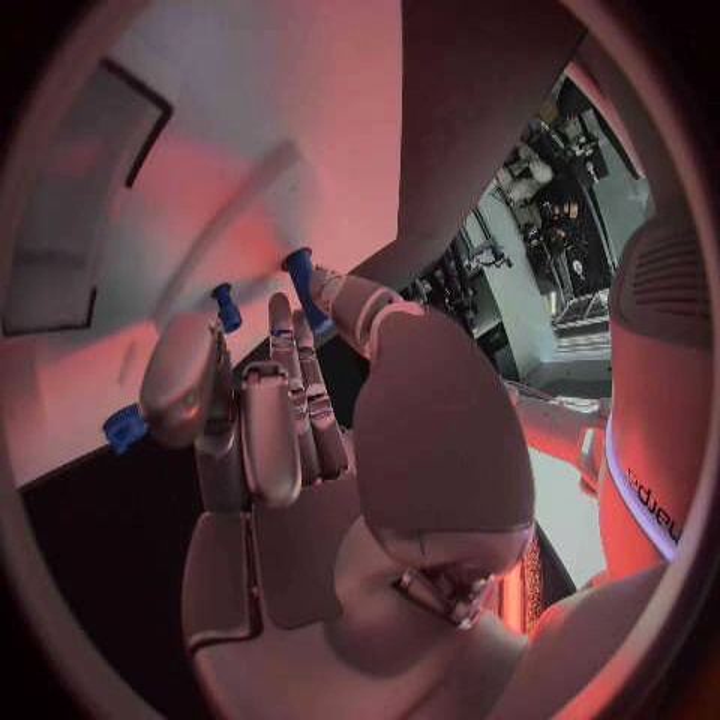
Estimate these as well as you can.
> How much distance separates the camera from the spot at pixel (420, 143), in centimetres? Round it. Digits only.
9
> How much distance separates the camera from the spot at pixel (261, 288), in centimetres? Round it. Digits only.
13
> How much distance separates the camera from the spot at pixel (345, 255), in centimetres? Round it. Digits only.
18
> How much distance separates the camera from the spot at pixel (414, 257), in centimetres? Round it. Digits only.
34
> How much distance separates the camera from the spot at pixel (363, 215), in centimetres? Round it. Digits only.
14
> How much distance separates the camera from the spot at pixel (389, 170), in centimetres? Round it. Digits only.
10
